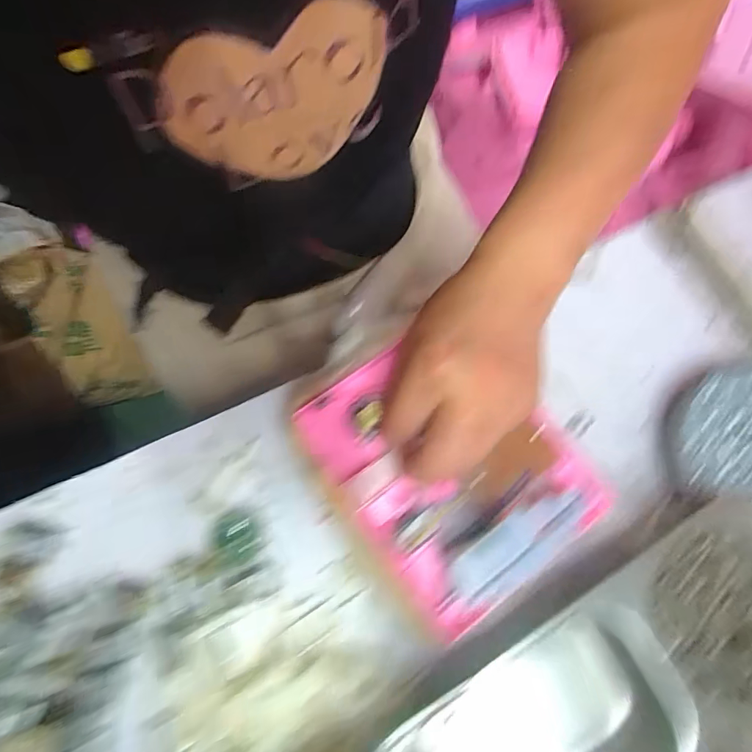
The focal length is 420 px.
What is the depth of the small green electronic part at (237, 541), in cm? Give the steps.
Edges: (236, 508), (236, 567)
Physical size: about 3.9 cm
Size in the image = 567 - 508 = 59 px
Depth = focal length * physical size / size in the image = 420 * 3.9 / 59 = 27.8 cm
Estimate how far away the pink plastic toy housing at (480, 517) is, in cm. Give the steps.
Edges: (336, 367), (511, 597)
Physical size: about 18.2 cm
Size in the image = sqrt((511 - 336)^2 + (597 - 367)^2) = 289 px
Depth = focal length * physical size / size in the image = 420 * 18.2 / 289 = 26.4 cm
